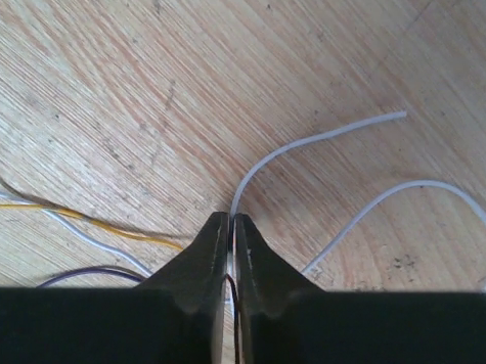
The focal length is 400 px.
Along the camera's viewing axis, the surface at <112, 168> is 14.6 centimeters out.
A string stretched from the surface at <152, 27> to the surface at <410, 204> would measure 11.3 centimeters.
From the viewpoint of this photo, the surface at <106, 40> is 12.5 centimeters away.
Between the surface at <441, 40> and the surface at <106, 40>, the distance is 10.6 centimeters.
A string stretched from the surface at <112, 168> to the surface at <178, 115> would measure 3.3 centimeters.
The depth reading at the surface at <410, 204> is 15.4 centimeters.
